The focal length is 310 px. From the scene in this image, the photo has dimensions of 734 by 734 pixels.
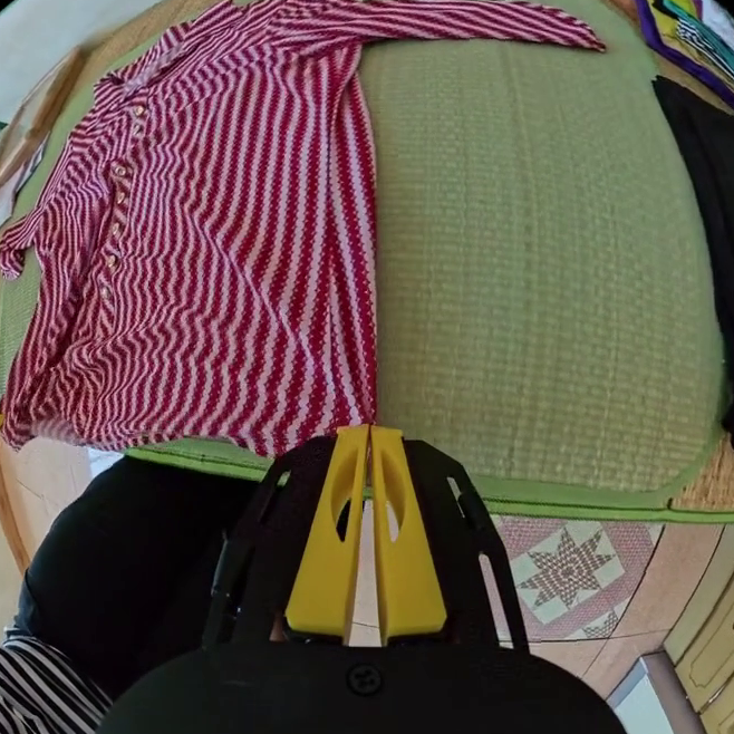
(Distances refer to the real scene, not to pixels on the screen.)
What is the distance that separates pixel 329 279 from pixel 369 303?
27 mm

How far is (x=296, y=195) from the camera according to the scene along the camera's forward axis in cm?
16.2

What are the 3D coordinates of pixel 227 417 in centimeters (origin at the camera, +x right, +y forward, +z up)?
(-8.5, 17.6, -2.8)

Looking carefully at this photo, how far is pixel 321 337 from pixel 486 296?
3.34 inches

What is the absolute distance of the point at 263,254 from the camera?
169 mm

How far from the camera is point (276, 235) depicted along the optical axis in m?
0.167

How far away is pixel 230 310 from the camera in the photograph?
17.6 centimetres

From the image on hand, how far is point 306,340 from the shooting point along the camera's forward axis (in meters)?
0.166

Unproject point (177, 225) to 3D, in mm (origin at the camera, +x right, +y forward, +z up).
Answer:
(-122, 179, 100)

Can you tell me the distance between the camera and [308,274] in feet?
0.541

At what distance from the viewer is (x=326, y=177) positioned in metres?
0.157

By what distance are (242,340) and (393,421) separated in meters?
0.098

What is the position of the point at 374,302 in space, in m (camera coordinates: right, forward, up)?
(0.003, 0.154, 0.032)

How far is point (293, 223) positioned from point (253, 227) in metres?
0.025

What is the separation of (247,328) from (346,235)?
7.5cm

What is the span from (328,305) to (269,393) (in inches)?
2.31

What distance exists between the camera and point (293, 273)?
166 millimetres

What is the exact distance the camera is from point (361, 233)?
15.4 cm
